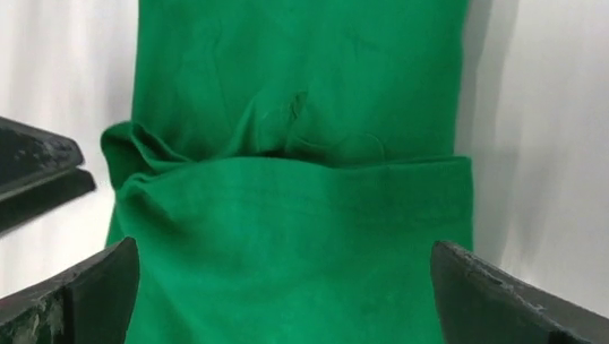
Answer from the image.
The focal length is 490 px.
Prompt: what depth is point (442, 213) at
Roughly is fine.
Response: 18 centimetres

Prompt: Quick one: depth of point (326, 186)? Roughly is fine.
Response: 20 centimetres

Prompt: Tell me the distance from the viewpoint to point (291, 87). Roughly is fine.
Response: 23 centimetres

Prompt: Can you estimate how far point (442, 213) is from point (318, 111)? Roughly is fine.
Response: 7 centimetres

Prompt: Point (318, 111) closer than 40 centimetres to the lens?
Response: yes

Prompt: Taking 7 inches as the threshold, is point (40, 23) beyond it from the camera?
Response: yes

